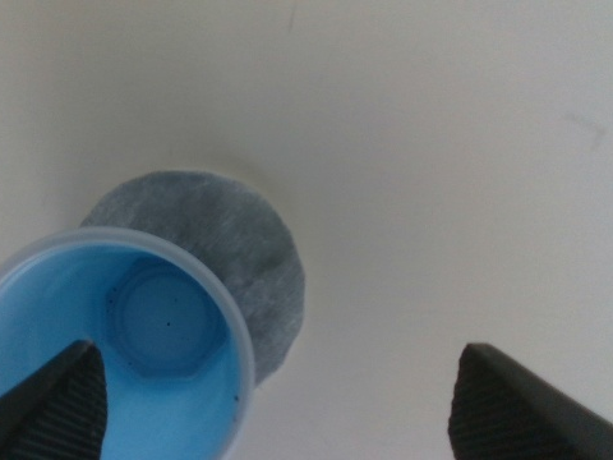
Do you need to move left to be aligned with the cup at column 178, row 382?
yes
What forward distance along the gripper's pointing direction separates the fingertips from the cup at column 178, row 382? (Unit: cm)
7 cm
